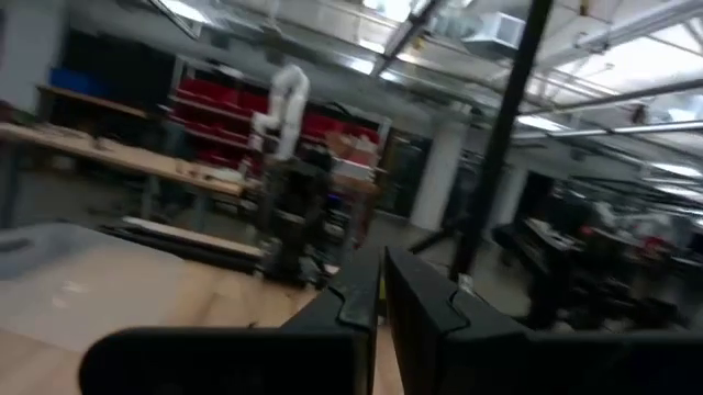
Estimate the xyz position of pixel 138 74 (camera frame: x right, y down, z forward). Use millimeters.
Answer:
(-2508, -1481, 4105)

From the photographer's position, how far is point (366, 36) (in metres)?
4.075

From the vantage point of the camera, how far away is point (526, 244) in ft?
2.852

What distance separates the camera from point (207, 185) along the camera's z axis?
2.100 meters

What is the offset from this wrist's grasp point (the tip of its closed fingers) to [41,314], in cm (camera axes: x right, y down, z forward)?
(-38.2, 11.6, 30.8)

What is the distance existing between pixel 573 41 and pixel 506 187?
1.947 m

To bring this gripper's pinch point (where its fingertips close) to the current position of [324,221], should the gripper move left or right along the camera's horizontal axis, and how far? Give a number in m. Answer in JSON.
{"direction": "left", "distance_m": 0.058}

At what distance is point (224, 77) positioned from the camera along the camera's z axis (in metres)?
4.297

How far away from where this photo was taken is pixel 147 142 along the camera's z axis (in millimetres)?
3598

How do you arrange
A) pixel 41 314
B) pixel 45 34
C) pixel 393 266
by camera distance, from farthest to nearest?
pixel 45 34 → pixel 41 314 → pixel 393 266

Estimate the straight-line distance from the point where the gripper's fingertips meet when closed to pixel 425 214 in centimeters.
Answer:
519.8

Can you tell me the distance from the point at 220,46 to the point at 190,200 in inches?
85.86

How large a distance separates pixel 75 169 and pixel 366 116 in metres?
3.538

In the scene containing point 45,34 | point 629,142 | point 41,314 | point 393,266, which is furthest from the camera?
point 629,142

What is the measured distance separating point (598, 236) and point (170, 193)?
11.711 feet

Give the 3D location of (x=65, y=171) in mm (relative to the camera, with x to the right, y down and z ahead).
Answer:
(-3235, -328, 3940)

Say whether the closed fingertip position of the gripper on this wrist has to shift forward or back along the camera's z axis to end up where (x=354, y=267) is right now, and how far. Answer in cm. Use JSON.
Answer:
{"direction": "back", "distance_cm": 2.3}

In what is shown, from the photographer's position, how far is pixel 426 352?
0.068 metres

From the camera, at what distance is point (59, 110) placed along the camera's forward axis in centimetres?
353.8

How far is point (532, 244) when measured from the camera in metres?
0.857

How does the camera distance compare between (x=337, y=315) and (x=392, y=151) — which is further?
(x=392, y=151)

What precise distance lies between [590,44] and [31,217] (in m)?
4.888

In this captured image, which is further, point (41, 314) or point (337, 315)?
point (41, 314)

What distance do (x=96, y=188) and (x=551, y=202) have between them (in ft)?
18.099

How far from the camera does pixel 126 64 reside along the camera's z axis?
4.081 meters

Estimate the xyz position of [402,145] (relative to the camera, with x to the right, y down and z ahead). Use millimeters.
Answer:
(687, -789, 5051)

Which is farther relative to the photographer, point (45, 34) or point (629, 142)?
point (629, 142)
